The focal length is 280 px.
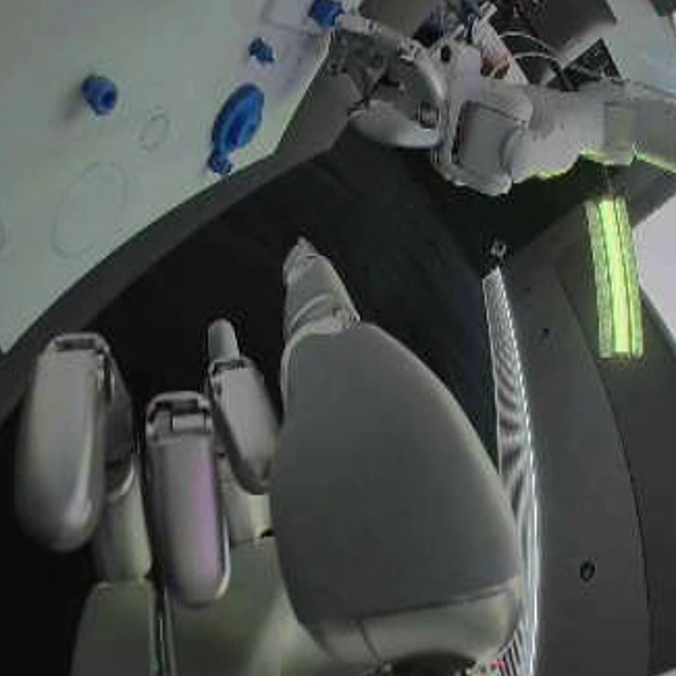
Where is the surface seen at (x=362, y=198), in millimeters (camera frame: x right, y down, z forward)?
(170, -720, 1745)

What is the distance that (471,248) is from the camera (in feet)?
9.256

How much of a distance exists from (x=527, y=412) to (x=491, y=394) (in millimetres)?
363

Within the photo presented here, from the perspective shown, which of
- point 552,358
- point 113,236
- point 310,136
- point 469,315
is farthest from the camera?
point 469,315

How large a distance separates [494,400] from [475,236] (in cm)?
154.8

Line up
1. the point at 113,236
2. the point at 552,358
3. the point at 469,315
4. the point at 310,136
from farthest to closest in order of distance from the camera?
the point at 469,315, the point at 552,358, the point at 310,136, the point at 113,236

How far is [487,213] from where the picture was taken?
265.1cm

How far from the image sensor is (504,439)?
1.585 meters

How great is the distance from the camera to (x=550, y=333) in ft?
5.819

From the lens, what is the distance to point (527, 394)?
1658 millimetres

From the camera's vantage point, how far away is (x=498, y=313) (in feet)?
7.870

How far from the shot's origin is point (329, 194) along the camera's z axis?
4.892ft

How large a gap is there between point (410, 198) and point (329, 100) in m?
2.125

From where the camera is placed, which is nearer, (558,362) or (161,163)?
(161,163)

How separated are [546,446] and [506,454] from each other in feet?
0.824

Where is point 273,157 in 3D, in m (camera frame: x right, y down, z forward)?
(-0.104, -0.249, 0.437)

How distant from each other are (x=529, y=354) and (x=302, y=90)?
2.129m

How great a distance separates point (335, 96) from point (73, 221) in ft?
1.596

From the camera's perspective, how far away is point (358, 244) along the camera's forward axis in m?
1.489

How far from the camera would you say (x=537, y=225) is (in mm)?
2503

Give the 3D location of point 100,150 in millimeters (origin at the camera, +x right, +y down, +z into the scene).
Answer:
(-135, -94, 115)

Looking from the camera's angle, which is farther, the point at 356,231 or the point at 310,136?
the point at 356,231

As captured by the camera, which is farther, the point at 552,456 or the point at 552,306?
the point at 552,306
